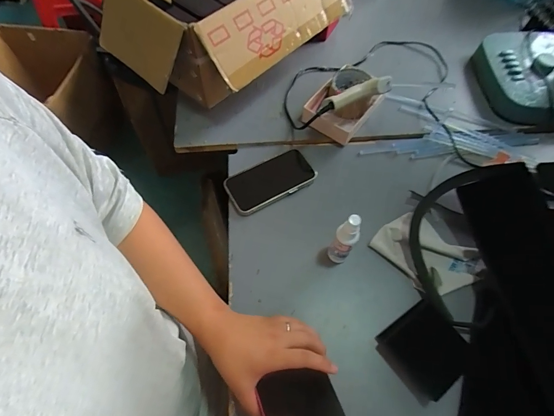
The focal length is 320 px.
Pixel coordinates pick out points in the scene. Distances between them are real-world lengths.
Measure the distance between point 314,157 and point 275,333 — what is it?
0.31 meters

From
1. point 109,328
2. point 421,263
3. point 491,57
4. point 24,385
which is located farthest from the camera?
point 491,57

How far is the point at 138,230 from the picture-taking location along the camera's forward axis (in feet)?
1.21

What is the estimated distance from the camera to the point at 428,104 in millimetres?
658

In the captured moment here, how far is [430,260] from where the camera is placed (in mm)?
490

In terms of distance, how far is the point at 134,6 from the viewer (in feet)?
1.74

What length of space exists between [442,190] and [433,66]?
1.367ft

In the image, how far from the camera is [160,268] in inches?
14.59

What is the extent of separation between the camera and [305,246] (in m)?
0.51

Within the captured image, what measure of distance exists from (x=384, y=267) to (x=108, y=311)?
1.256ft

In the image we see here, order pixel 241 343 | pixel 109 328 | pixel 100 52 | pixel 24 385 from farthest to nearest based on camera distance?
1. pixel 100 52
2. pixel 241 343
3. pixel 109 328
4. pixel 24 385

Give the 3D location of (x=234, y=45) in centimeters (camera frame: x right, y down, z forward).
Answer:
(-6.9, -26.2, 52.1)

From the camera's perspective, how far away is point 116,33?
1.867 feet

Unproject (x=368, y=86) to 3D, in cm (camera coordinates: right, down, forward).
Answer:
(15.0, -19.8, 52.8)

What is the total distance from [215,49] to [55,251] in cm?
39.5

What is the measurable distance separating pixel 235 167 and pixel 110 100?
103.4cm

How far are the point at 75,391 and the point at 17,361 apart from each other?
3.9 cm

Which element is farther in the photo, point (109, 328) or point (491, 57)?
point (491, 57)

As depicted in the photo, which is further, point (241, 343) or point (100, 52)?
point (100, 52)

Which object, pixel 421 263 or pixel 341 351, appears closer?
pixel 341 351

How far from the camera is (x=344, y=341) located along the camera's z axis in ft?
1.44

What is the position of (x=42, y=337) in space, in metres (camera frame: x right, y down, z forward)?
(-0.141, 0.078, 0.196)

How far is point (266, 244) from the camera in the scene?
506 millimetres
